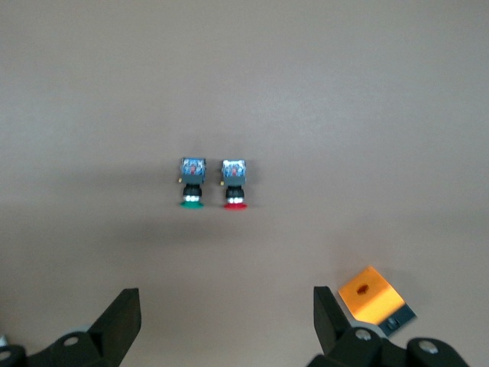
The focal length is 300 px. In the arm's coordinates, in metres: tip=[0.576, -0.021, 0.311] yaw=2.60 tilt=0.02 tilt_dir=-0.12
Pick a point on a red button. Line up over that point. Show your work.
Red button: at (234, 182)
Where the gripper would land: (241, 199)
Offset right in the image ≈ -0.010 m
Offset up in the image ≈ 0.027 m
Image right, in the arm's axes = (cos(yaw), sin(yaw)) = (cos(2.60), sin(2.60)) = (-0.857, 0.516)
Image up, in the arm's axes = (-sin(yaw), cos(yaw)) = (-0.516, -0.857)
Move = offset right × image right + offset up × image up = -0.010 × (-0.857, 0.516) + 0.027 × (-0.516, -0.857) = (-0.005, -0.028) m
New position = tip + move = (0.576, -0.021) + (-0.005, -0.028) = (0.571, -0.049) m
Length of the move = √((-0.005)² + (-0.028)²) = 0.028 m
Lined up before the move (within 0.02 m)? 0.028 ≥ 0.02, so no
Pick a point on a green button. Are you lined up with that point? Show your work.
Green button: at (193, 182)
Where the gripper would land: (241, 199)
Offset right in the image ≈ -0.073 m
Offset up in the image ≈ 0.028 m
Image right, in the arm's axes = (cos(yaw), sin(yaw)) = (cos(2.60), sin(2.60)) = (-0.857, 0.516)
Image up, in the arm's axes = (-sin(yaw), cos(yaw)) = (-0.516, -0.857)
Move = offset right × image right + offset up × image up = -0.073 × (-0.857, 0.516) + 0.028 × (-0.516, -0.857) = (0.048, -0.062) m
New position = tip + move = (0.576, -0.021) + (0.048, -0.062) = (0.624, -0.083) m
Length of the move = √(0.048² + (-0.062)²) = 0.078 m
Lined up (within 0.02 m)? 0.078 ≥ 0.02, so no
